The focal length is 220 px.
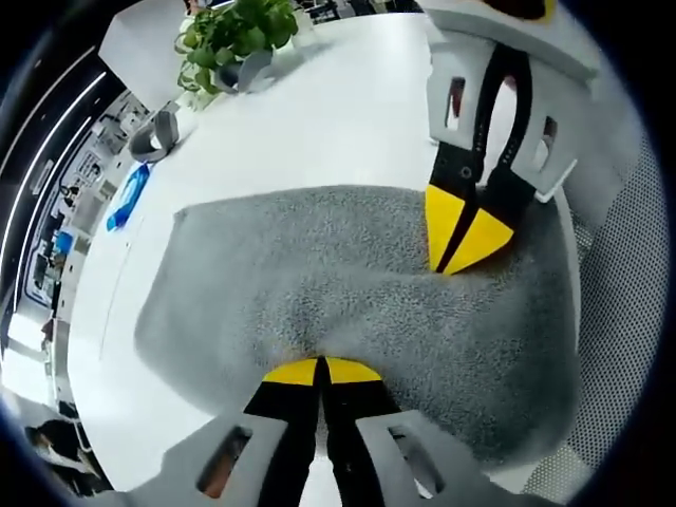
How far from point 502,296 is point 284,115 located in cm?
30.9

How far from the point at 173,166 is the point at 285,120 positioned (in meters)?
0.264

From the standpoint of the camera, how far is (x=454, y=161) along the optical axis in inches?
3.12

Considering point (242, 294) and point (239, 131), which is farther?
point (239, 131)

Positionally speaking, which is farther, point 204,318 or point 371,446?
point 204,318

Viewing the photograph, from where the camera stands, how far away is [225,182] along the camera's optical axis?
22.8 cm

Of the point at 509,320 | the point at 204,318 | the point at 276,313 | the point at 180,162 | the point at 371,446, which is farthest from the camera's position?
the point at 180,162

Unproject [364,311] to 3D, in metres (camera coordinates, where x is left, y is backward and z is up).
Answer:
(-0.019, -0.119, -0.029)

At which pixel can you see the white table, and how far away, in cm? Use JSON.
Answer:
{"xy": [318, 116], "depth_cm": 22.7}

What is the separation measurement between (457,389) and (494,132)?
22.5 centimetres

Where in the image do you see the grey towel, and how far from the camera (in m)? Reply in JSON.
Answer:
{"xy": [349, 286], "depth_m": 0.128}

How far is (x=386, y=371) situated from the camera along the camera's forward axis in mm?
102

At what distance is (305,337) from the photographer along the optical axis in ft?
0.402

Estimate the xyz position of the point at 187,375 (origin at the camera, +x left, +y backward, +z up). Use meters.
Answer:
(0.116, -0.136, -0.096)

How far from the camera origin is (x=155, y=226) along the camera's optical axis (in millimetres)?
258

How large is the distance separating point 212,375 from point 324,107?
0.993 feet

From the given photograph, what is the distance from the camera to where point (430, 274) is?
117 millimetres

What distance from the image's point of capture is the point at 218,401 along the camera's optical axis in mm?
120

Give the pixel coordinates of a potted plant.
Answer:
(231, 37)

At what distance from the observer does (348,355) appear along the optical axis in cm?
11.1
